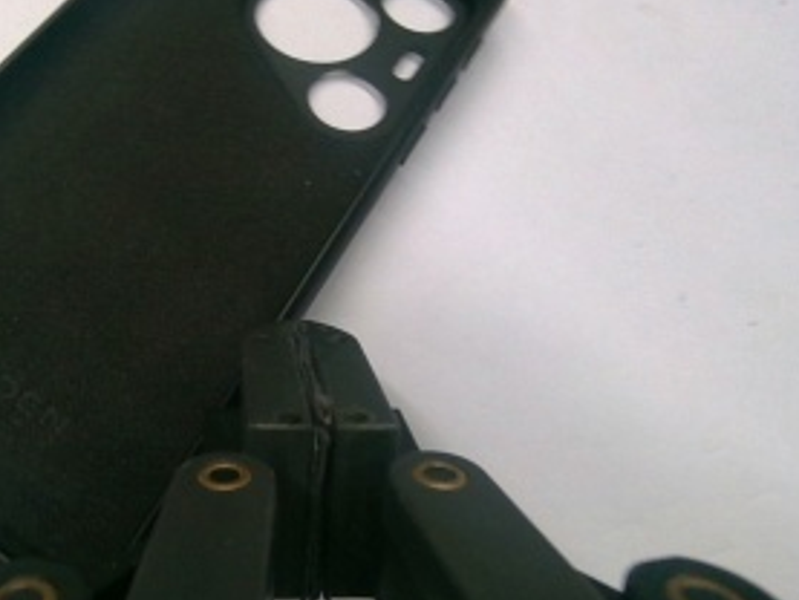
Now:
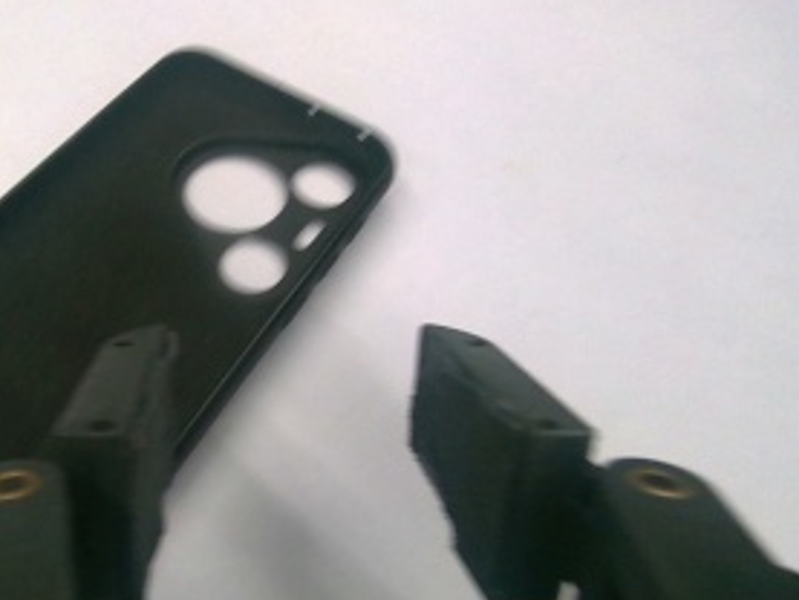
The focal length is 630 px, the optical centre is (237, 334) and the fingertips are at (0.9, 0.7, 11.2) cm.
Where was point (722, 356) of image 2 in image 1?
out of view
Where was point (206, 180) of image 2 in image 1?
[281, 5]
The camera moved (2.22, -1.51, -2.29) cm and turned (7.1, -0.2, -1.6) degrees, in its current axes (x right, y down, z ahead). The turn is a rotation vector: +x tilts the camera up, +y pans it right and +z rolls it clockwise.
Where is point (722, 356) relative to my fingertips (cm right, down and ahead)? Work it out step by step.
Match in image 1: out of view, so can't triangulate
Depth ≈ 16.6 cm
Right of the camera = (x - centre x) × depth / focal length = (722 - 237) × 16.6 / 630 = 12.8 cm
Down from the camera = (y - centre y) × depth / focal length = (356 - 334) × 16.6 / 630 = 0.6 cm
From the fingertips = (right, down, depth) - fingertips = (12.8, 0.6, 16.6) - (0.9, 0.7, 11.2) = (11.9, -0.1, 5.4) cm
Between the fingers? no
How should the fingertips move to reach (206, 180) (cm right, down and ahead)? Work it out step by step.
Match in image 1: (281, 5)
Lens distortion: small
Without the rotation = (281, 5) rotated by (-7.1, 0.2, 1.6) degrees = (288, 100)
Shift in x = 288 - 206 = 82 px
Pixels from centre = 288 - 237 = 51 px
Depth = (focal length × move right - pixels from centre × move ahead) / shift = (630 × 2.22 - 51 × (-2.29)) / 82 = (1398.6 - (-116.79)) / 82 = 1515.39 / 82 = 18.5 cm
Right of the camera = (x - centre x) × depth / focal length = (206 - 237) × 18.5 / 630 = -0.9 cm
Down from the camera = (y - centre y) × depth / focal length = (180 - 334) × 18.5 / 630 = -4.5 cm
From the fingertips = (right, down, depth) - fingertips = (-0.9, -4.5, 18.5) - (0.9, 0.7, 11.2) = (-1.8, -5.2, 7.3) cm
Between the fingers? no
